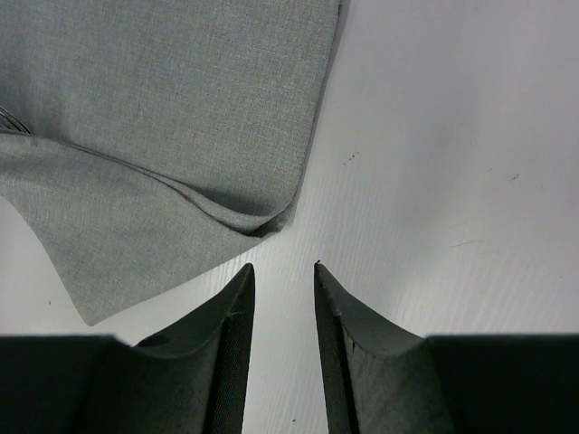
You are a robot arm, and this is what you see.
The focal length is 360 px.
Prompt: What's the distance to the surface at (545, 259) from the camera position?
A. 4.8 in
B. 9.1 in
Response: B

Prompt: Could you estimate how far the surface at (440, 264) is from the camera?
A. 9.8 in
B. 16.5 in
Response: A

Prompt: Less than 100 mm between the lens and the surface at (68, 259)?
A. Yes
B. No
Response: B

